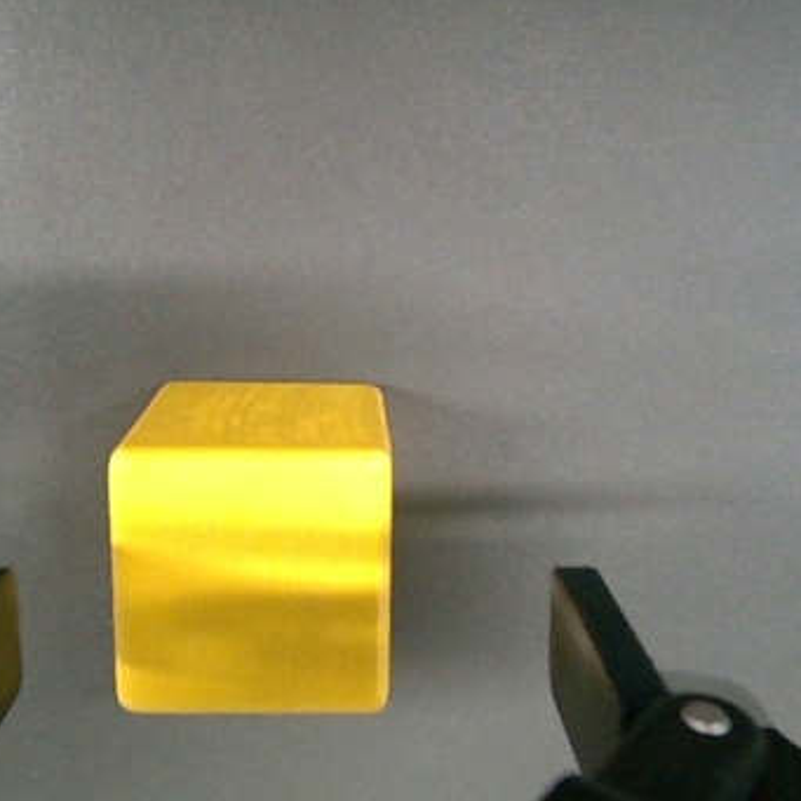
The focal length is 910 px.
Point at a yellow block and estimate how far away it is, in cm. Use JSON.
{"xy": [250, 550], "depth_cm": 15.2}
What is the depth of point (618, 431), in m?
0.20
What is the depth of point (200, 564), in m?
0.15
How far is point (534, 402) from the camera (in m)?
0.20
